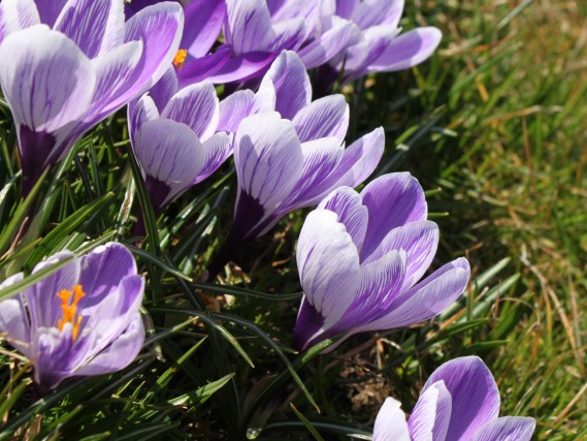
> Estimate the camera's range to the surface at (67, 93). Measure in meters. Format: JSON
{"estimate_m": 0.482}
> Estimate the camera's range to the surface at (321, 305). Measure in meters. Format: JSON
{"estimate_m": 0.520}
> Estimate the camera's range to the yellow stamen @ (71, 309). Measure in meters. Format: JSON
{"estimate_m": 0.469}
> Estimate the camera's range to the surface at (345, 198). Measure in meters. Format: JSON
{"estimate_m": 0.522}
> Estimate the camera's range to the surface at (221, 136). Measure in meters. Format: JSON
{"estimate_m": 0.527}
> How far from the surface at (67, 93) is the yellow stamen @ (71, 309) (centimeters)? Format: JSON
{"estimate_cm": 7.6}
